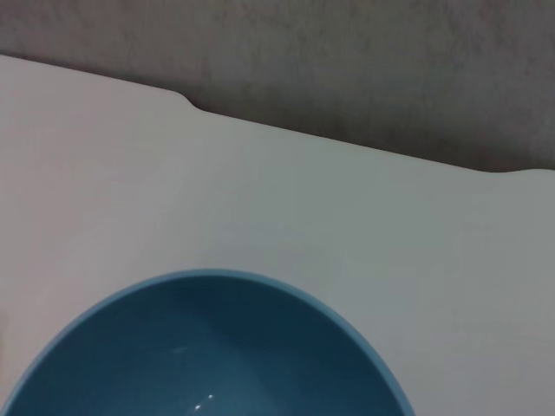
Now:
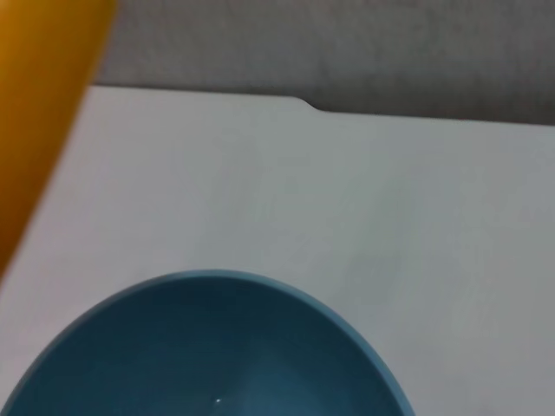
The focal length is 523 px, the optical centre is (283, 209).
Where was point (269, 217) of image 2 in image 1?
[131, 204]
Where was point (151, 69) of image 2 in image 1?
[34, 41]
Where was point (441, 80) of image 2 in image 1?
[308, 98]
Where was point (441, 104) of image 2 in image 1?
[307, 120]
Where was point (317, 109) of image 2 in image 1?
[198, 107]
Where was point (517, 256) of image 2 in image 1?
[339, 261]
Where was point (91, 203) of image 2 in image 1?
out of view
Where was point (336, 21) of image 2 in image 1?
[218, 28]
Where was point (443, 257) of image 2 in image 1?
[280, 256]
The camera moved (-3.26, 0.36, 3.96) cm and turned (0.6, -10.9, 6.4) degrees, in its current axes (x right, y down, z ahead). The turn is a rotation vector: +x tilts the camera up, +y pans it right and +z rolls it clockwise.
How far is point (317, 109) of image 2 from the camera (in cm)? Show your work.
In image 1: (198, 107)
Lens distortion: small
Without the rotation = (198, 107) rotated by (-0.6, 10.9, -6.4) degrees = (288, 119)
Parallax in x = 288 − 317 = -29 px
Pixels from centre = 288 − 283 = 5 px
Depth = (focal length × move right − pixels from centre × move ahead) / parallax = (523 × (-3.26) − 5 × 3.96) / (-29) = (-1704.98 − 19.8) / (-29) = -1724.78 / (-29) = 59.5 cm
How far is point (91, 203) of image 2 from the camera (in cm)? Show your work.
In image 1: out of view, so can't triangulate
Estimated depth ≈ 55.3 cm
